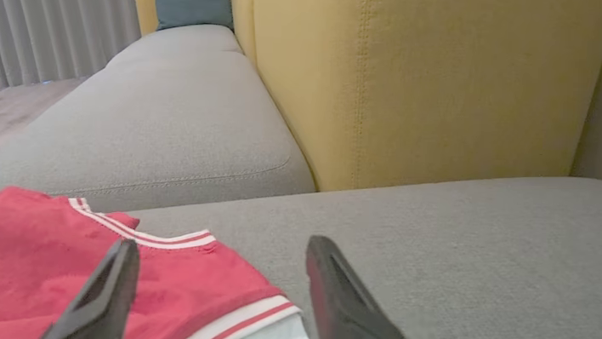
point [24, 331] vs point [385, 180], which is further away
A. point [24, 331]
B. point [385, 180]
B.
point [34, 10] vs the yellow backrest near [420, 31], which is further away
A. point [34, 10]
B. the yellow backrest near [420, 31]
A.
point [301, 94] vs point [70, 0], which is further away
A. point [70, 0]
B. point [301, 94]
A.
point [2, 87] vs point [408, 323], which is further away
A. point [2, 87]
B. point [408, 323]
A.
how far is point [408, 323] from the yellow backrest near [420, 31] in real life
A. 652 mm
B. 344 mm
B.
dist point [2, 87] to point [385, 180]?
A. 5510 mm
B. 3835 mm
B.
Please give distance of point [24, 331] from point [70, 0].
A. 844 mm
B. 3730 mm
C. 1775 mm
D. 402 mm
B.
